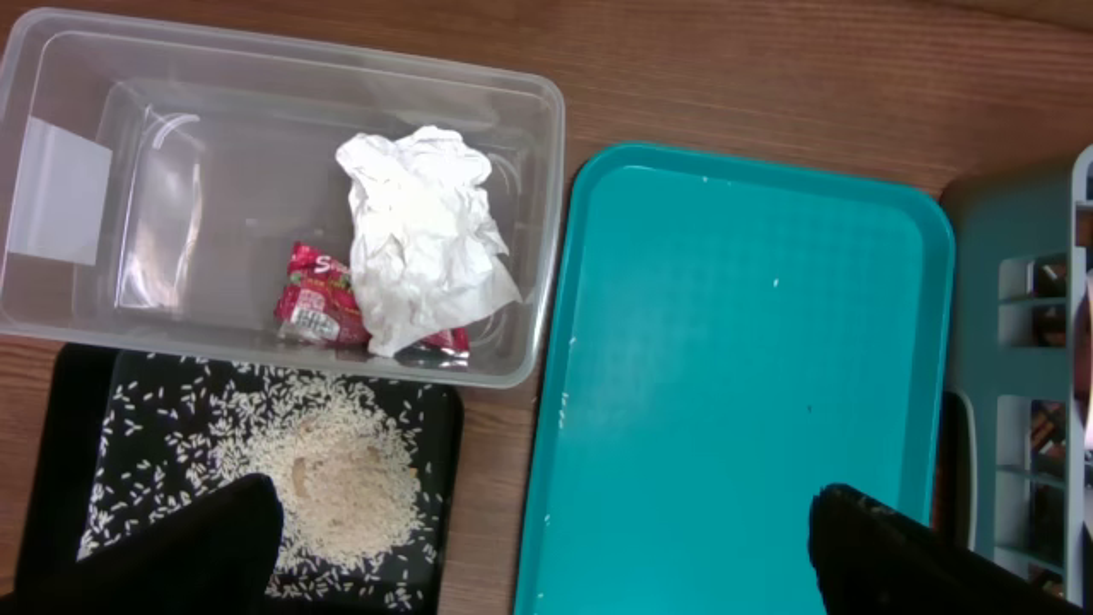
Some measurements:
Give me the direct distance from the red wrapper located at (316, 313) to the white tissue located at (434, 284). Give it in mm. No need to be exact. 83 mm
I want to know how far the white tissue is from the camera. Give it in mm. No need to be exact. 377 mm
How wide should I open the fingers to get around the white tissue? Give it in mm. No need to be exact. 98 mm
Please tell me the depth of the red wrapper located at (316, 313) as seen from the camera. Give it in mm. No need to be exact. 377 mm
